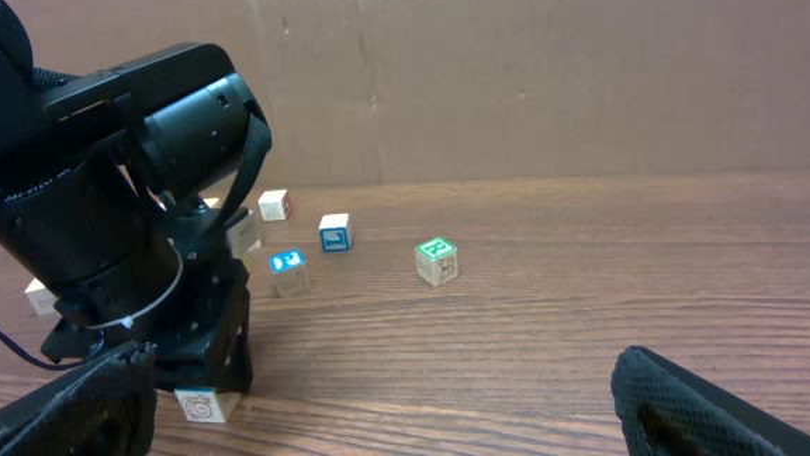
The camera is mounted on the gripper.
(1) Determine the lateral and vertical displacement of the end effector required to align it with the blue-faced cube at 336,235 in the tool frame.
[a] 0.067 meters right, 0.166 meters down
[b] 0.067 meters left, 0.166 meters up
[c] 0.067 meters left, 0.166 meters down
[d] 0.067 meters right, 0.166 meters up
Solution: c
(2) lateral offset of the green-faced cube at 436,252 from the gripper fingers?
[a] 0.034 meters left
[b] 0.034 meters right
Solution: b
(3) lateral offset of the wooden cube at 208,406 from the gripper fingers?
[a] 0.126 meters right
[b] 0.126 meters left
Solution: b
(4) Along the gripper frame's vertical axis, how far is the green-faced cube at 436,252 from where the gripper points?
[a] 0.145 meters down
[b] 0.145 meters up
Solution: a
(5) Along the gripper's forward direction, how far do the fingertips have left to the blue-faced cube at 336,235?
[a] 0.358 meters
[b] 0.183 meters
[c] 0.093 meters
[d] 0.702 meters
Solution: a
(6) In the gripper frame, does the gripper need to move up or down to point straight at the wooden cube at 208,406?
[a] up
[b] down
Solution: b
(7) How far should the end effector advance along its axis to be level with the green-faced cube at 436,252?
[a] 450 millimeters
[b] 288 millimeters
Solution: b
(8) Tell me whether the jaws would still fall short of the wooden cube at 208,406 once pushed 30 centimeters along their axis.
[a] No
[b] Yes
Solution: a
